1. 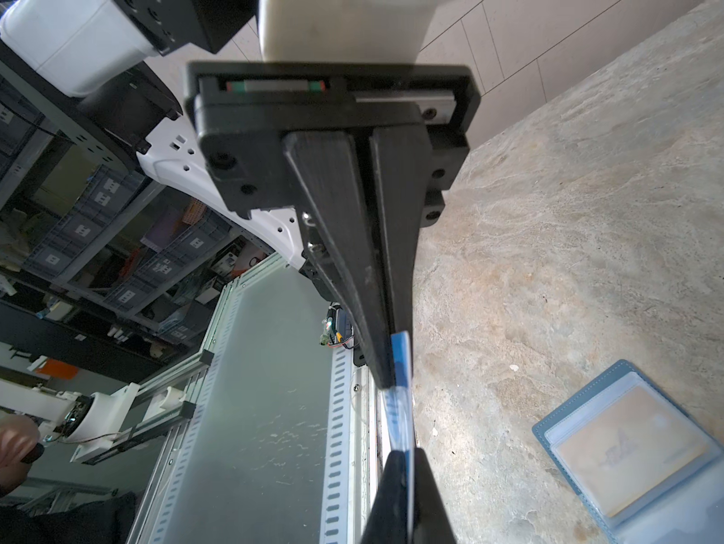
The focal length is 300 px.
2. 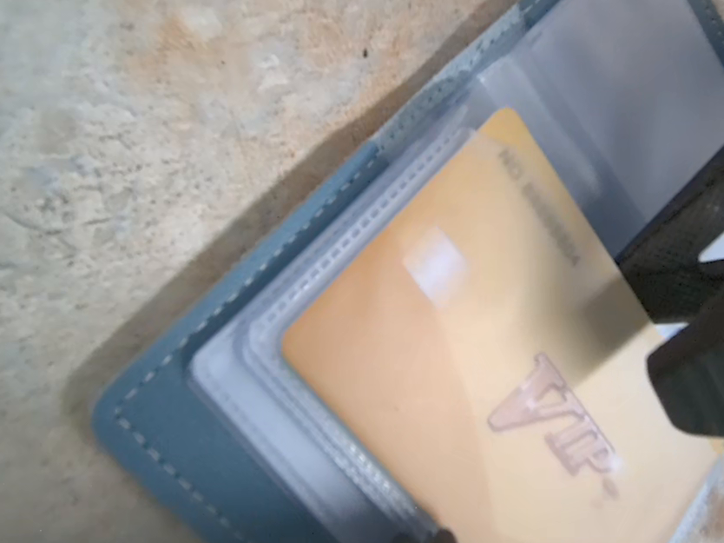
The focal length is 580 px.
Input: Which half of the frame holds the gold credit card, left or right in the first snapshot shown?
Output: right
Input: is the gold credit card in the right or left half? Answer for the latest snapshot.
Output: right
